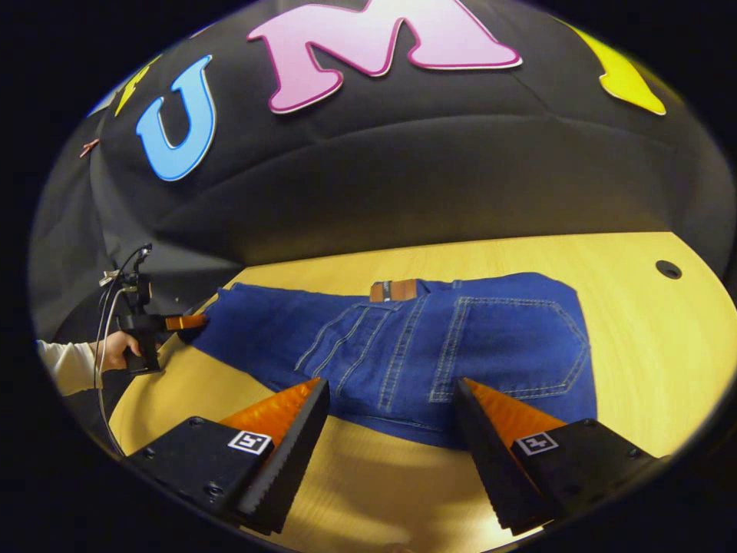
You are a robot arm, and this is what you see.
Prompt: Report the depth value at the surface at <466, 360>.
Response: 176 mm

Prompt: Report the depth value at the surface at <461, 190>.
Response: 332 mm

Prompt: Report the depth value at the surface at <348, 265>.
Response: 483 mm

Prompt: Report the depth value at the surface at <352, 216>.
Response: 426 mm

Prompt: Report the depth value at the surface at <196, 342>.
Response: 393 mm

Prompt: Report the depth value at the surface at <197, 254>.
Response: 630 mm

